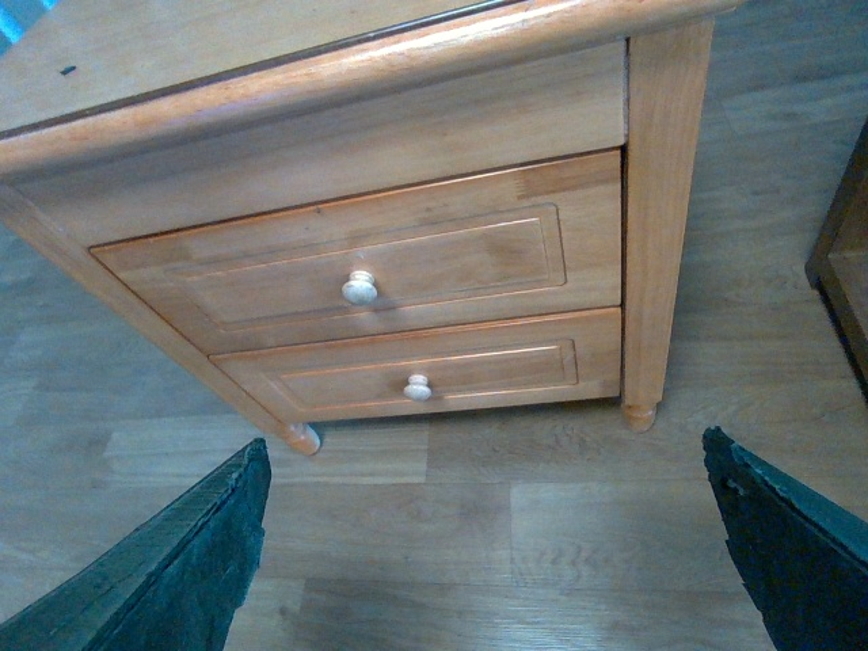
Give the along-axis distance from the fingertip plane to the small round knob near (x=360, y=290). Roughly 27 cm.
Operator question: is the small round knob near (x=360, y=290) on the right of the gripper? no
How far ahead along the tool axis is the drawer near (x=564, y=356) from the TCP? Around 33 cm forward.
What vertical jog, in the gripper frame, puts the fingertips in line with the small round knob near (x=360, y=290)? Shift 10 cm down.
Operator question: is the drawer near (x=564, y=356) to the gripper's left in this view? no
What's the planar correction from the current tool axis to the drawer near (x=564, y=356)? It's 11 cm right and 19 cm down.
